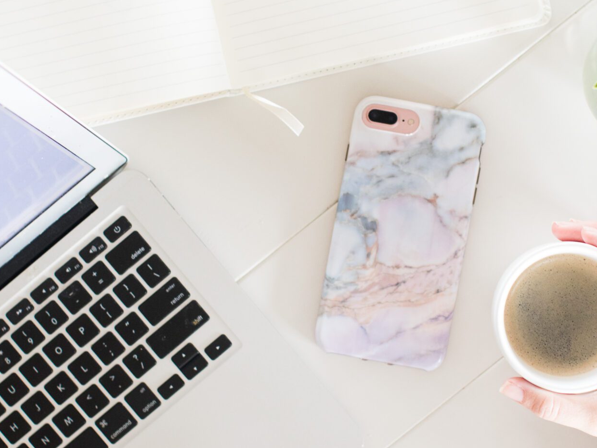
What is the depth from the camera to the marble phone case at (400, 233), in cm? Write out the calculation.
Edge pixels: (424, 104), (376, 361)
Real span across the view ≈ 20.3 cm
Span in pixels = √((424 − 376)² + (361 − 104)²) = 261 px
Focal length ≈ 770 px
Depth = focal length × real span / span in pixels = 770 × 20.3 / 261 = 59.9 cm
